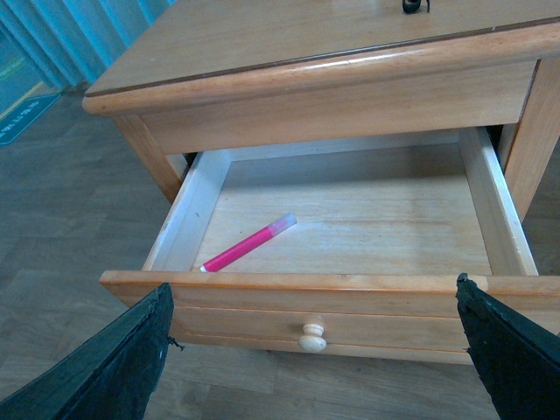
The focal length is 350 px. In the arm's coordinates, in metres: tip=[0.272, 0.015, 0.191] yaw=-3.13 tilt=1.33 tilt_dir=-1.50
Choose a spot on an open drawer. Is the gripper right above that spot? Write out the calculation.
Open drawer: at (395, 318)
Where the gripper would land: below the picture
Error right in the picture: about 0.039 m
Error up in the picture: about 0.081 m
Picture right, in the arm's axes = (cos(yaw), sin(yaw)) = (cos(-3.13), sin(-3.13)) = (-1.000, -0.012)
Picture up, in the arm's axes = (-sin(yaw), cos(yaw)) = (0.012, -1.000)
Move = error right * picture right + error up * picture up = 0.039 * (-1.000, -0.012) + 0.081 * (0.012, -1.000) = (-0.038, -0.081) m
Goal = tip + move = (0.272, 0.015) + (-0.038, -0.081) = (0.234, -0.066) m
Length of the move = sqrt((-0.038)^2 + (-0.081)^2) = 0.089 m
Lined up (within 0.02 m)? 0.089 >= 0.02, so no
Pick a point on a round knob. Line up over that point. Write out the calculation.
Round knob: at (312, 337)
Where the gripper would land: below the picture
Error right in the picture: about -0.029 m
Error up in the picture: about 0.079 m
Picture right, in the arm's axes = (cos(yaw), sin(yaw)) = (cos(-3.13), sin(-3.13)) = (-1.000, -0.012)
Picture up, in the arm's axes = (-sin(yaw), cos(yaw)) = (0.012, -1.000)
Move = error right * picture right + error up * picture up = -0.029 * (-1.000, -0.012) + 0.079 * (0.012, -1.000) = (0.030, -0.079) m
Goal = tip + move = (0.272, 0.015) + (0.030, -0.079) = (0.302, -0.064) m
Length of the move = sqrt(0.030^2 + (-0.079)^2) = 0.085 m
Lined up to begin with (within 0.02 m)? 0.085 >= 0.02, so no
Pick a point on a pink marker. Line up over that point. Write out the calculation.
Pink marker: at (248, 244)
Where the gripper would land: below the picture
Error right in the picture: about -0.103 m
Error up in the picture: about 0.220 m
Picture right, in the arm's axes = (cos(yaw), sin(yaw)) = (cos(-3.13), sin(-3.13)) = (-1.000, -0.012)
Picture up, in the arm's axes = (-sin(yaw), cos(yaw)) = (0.012, -1.000)
Move = error right * picture right + error up * picture up = -0.103 * (-1.000, -0.012) + 0.220 * (0.012, -1.000) = (0.106, -0.219) m
Goal = tip + move = (0.272, 0.015) + (0.106, -0.219) = (0.378, -0.204) m
Length of the move = sqrt(0.106^2 + (-0.219)^2) = 0.243 m
Lined up to begin with (within 0.02 m)? 0.243 >= 0.02, so no
